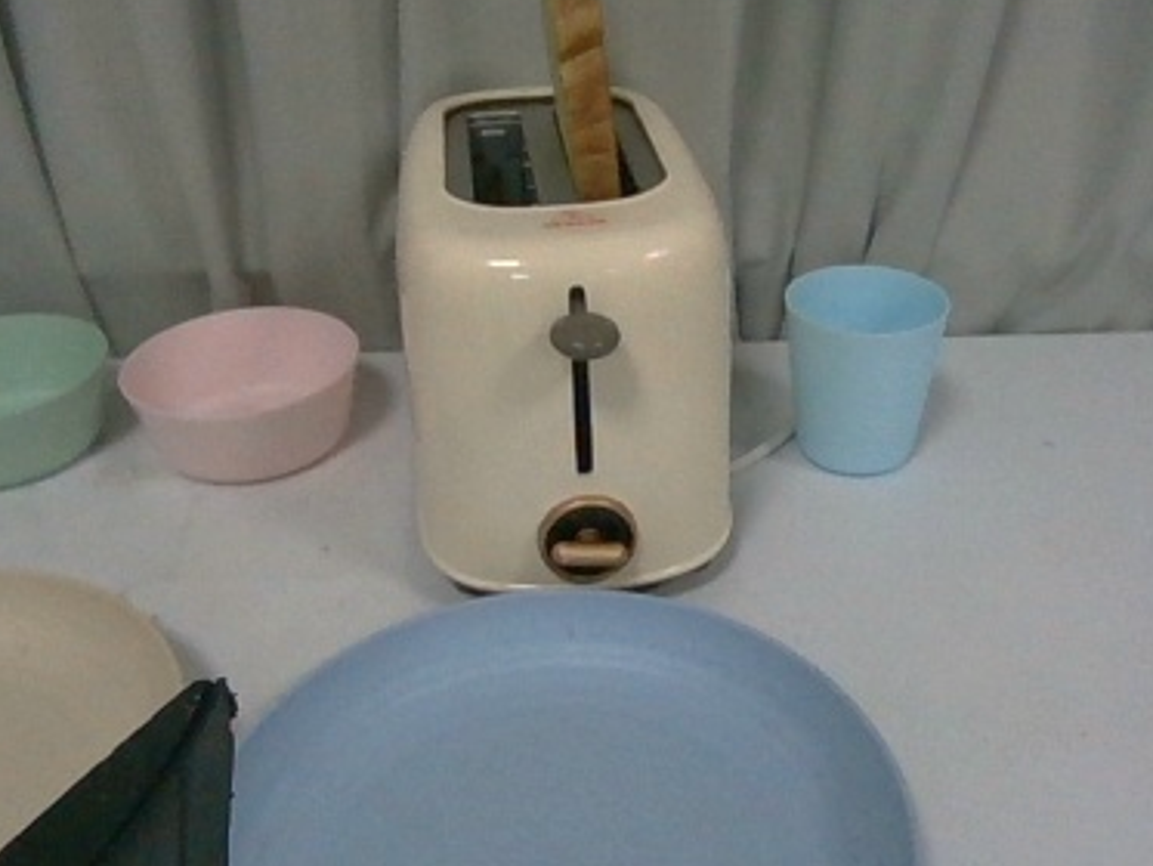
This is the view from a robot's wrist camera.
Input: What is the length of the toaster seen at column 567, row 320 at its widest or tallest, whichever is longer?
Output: About 0.196 metres, I think.
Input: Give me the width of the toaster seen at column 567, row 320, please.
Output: I'd estimate 0.128 metres.
